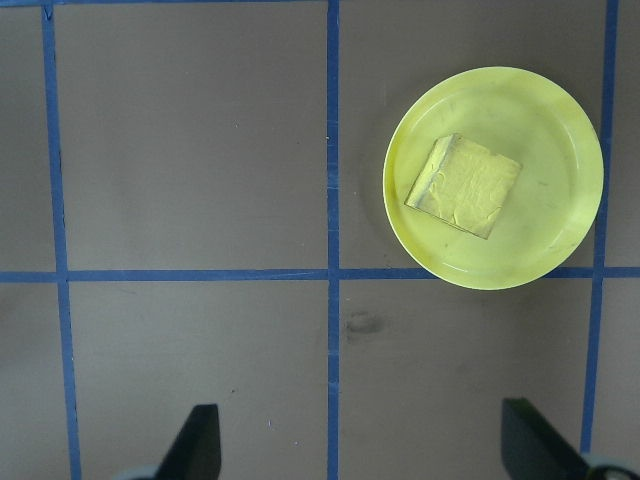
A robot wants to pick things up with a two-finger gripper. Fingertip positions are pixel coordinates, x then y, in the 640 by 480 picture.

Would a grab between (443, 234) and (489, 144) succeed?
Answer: Yes

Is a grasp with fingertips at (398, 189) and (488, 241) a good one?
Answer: Yes

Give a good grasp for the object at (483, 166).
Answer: [[411, 163], [504, 213]]

